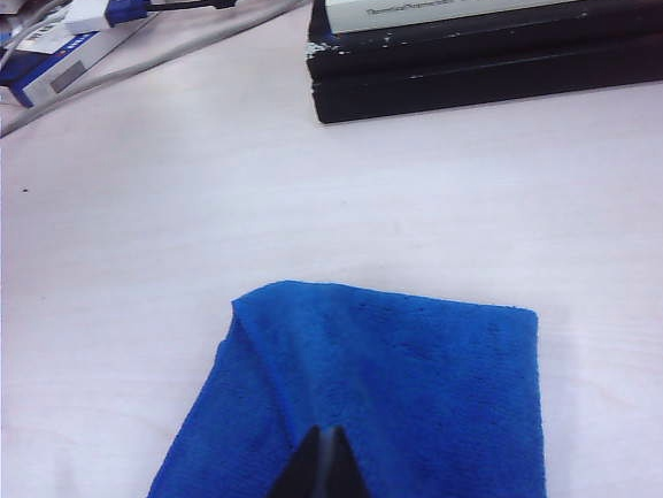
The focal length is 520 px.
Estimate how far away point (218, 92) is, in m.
0.442
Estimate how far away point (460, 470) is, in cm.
19.0
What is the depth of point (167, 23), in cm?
55.2
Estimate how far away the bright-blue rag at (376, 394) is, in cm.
22.8
